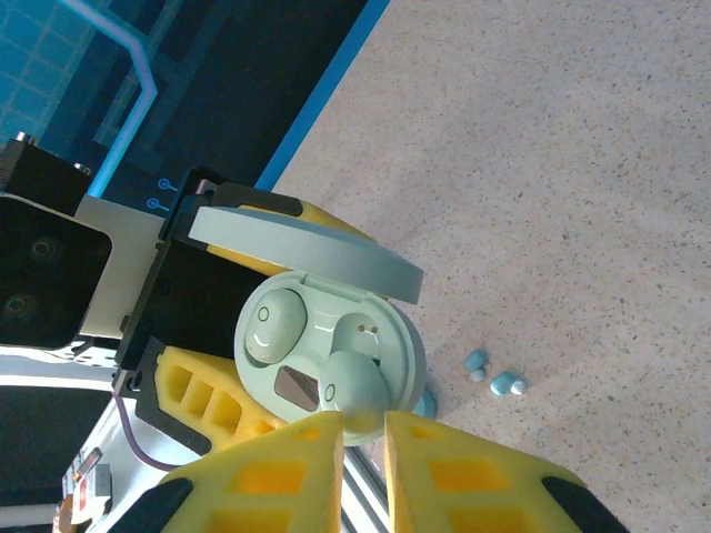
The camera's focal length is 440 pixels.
**Which object lies further away from the lens, pixel (x=274, y=359) or pixel (x=192, y=332)?**
pixel (x=192, y=332)

**is the camera less than 90 millimeters away from pixel (x=188, y=304)
Return a boolean.**
false

**camera to pixel (x=583, y=118) distance pls
In millimeters, please.**
400 millimeters

**How far is pixel (x=584, y=371) from where the picture was taken? In millimeters, please.**
333 millimeters

**how far away is pixel (x=688, y=44) from the camera in this shot
In millimeters, please.**
360 millimeters

**What depth would a depth sensor at the camera report for pixel (x=634, y=143)? In millimeters, please.**
363 millimeters

